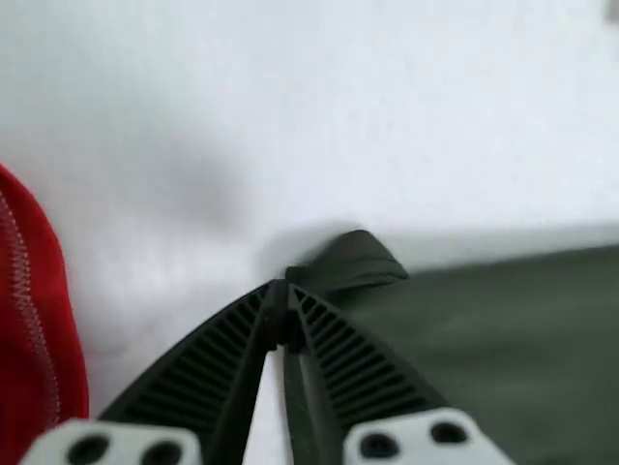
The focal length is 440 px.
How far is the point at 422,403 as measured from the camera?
3.40 inches

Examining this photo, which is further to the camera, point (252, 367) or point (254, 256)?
point (254, 256)

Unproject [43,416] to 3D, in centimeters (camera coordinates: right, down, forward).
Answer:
(-9.5, 6.5, 15.6)

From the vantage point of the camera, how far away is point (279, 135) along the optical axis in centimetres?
14.0

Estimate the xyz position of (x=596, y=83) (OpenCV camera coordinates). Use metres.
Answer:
(0.088, -0.046, 0.135)

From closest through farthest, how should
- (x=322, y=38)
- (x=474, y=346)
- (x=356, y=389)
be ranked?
(x=356, y=389)
(x=322, y=38)
(x=474, y=346)

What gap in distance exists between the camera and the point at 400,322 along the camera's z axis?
0.502 feet

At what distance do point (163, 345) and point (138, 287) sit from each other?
2.5cm

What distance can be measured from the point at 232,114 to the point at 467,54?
7.4 centimetres

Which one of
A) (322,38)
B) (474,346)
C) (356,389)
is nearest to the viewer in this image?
(356,389)

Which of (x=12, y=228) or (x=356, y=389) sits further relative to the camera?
(x=12, y=228)

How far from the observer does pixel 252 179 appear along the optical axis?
0.474 ft

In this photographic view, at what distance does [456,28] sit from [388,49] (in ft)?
0.07

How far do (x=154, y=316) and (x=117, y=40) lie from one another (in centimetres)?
9.4

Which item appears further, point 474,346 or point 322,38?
point 474,346

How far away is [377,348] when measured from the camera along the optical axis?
0.327 feet

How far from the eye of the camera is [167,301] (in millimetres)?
160

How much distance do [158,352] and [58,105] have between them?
0.09 meters

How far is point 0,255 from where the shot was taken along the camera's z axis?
143mm

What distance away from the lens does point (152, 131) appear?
0.458ft

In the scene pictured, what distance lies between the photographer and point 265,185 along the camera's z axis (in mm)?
145

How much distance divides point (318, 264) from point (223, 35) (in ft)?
0.26

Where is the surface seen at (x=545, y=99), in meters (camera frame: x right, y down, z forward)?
(0.073, -0.041, 0.136)
